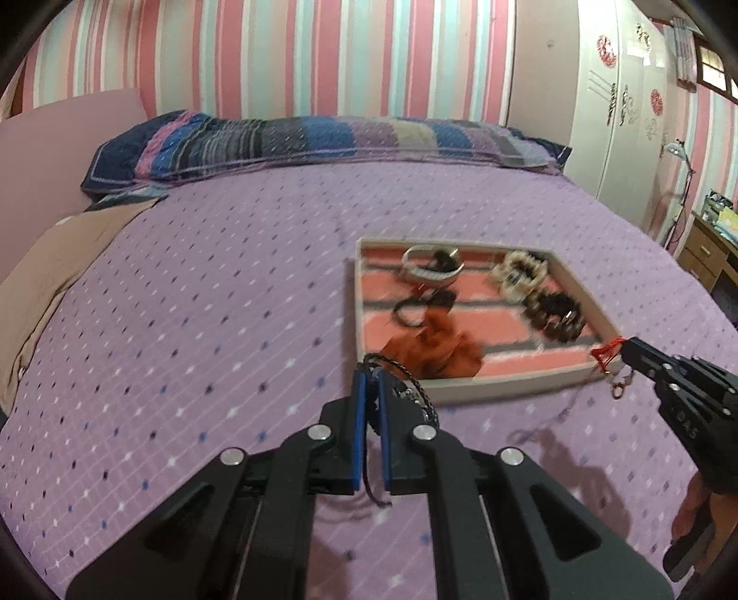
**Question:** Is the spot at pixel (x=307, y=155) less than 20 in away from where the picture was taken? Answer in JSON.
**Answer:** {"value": false}

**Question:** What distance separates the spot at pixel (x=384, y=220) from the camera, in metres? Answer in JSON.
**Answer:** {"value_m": 0.518}

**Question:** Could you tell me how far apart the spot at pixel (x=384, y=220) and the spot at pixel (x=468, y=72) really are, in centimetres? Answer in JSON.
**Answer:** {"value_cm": 156.3}

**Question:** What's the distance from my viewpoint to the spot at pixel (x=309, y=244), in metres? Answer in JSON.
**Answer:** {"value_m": 0.446}

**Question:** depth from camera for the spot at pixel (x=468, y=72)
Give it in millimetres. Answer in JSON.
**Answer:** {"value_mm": 1239}

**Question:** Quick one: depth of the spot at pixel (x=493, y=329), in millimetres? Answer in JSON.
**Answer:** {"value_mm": 309}

